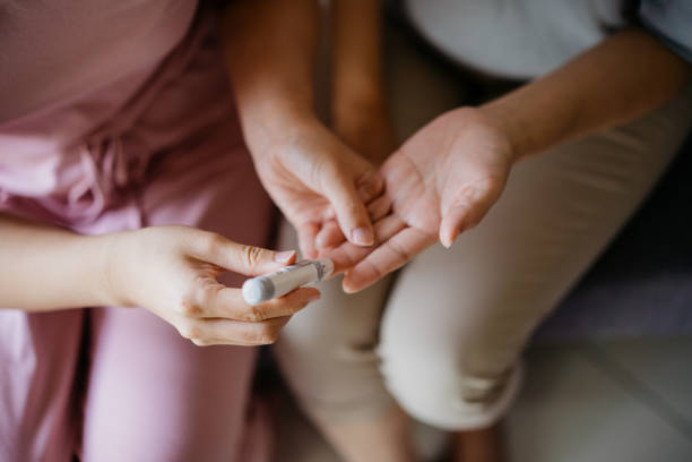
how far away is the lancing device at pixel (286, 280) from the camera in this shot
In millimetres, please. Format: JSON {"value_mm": 665}
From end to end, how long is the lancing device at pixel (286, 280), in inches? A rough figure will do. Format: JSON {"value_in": 4}
